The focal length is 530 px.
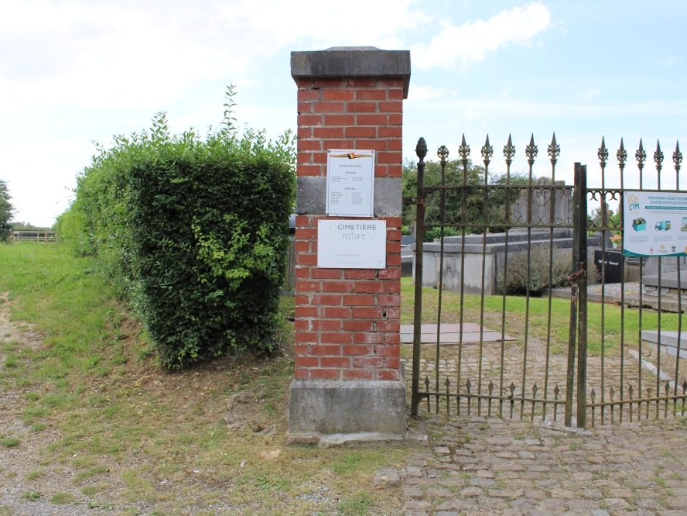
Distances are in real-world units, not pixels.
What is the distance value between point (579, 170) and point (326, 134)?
193cm

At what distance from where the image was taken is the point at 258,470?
3.44 m

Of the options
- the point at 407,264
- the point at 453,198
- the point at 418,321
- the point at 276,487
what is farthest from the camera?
the point at 453,198

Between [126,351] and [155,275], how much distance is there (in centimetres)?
129

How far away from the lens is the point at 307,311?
3.78 meters

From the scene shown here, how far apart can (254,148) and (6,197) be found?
25.7m

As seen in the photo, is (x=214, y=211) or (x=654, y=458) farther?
(x=214, y=211)

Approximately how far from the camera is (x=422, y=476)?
3330 mm

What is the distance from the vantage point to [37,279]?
28.0ft

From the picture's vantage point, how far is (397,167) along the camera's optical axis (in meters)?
3.67

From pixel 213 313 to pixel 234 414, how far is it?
3.90ft

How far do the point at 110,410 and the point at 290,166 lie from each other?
108 inches

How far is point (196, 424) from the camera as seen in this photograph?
4244 mm

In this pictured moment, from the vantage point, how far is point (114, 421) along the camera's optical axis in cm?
432

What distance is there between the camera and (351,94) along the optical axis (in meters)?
3.71

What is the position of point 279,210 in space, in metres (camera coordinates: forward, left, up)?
(5.29, 0.64, 0.48)

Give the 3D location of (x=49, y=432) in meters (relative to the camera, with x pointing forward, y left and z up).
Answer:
(4.14, 2.26, -1.35)

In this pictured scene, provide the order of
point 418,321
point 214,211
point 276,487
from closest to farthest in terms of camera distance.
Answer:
point 276,487 < point 418,321 < point 214,211

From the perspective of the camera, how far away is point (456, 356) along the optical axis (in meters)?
6.48

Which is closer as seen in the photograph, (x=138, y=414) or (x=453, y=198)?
(x=138, y=414)

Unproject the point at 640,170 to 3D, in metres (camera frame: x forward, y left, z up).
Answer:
(4.08, -2.33, 0.68)

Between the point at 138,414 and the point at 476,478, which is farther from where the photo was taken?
the point at 138,414

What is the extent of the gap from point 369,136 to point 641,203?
2241mm
